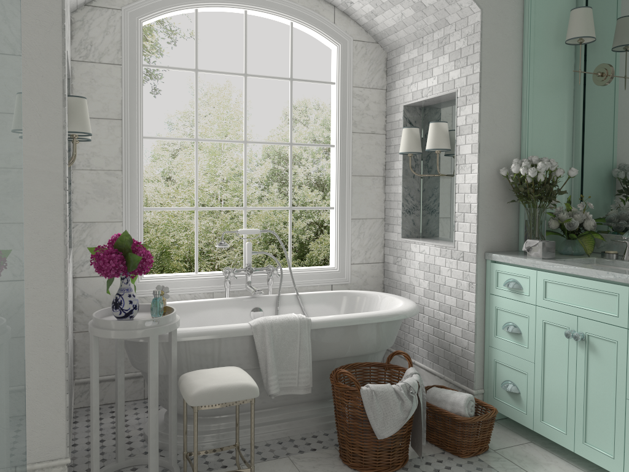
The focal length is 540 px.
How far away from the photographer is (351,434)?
3024 millimetres

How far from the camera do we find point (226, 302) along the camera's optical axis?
3.94 metres

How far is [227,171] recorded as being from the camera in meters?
9.36

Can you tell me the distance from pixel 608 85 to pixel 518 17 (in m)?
0.75

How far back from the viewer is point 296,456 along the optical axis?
317 cm

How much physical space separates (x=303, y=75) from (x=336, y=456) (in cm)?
772

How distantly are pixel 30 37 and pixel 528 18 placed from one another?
3.04 metres

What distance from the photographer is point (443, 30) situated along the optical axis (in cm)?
396

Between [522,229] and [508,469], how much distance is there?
153cm

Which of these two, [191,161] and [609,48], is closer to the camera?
[609,48]

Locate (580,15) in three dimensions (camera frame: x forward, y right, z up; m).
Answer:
(3.48, 1.70, 1.26)

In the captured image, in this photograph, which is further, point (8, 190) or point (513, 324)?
point (513, 324)

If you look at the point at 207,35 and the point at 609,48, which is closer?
the point at 609,48

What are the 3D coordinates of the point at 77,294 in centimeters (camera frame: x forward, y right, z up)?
(381, -166, -57)

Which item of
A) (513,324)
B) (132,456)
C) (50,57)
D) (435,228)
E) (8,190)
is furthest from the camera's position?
(435,228)

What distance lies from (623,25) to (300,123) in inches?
265

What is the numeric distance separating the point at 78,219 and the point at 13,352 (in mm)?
2674

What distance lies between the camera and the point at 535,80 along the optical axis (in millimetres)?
3709

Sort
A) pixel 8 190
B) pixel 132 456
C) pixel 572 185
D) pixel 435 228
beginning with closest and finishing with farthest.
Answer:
pixel 8 190, pixel 132 456, pixel 572 185, pixel 435 228

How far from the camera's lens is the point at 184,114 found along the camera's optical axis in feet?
29.7

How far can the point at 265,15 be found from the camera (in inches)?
170

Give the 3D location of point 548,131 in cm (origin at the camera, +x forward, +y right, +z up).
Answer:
(377, 162, 56)

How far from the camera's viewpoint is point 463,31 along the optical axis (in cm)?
374
